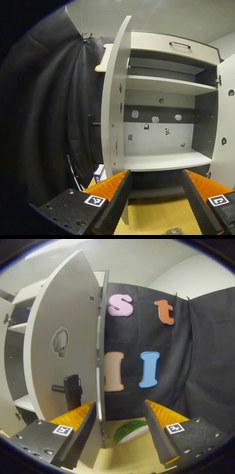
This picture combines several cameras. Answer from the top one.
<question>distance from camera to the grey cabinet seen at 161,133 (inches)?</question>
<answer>26.9 inches</answer>
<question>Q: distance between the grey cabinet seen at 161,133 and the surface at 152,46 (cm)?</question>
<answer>57.2 centimeters</answer>
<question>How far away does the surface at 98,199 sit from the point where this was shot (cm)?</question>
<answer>7.1 centimeters</answer>
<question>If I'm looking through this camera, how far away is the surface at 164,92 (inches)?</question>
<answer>26.9 inches</answer>
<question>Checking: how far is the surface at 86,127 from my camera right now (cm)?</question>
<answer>82.6 centimeters</answer>
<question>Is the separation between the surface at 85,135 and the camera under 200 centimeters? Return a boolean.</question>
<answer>True</answer>
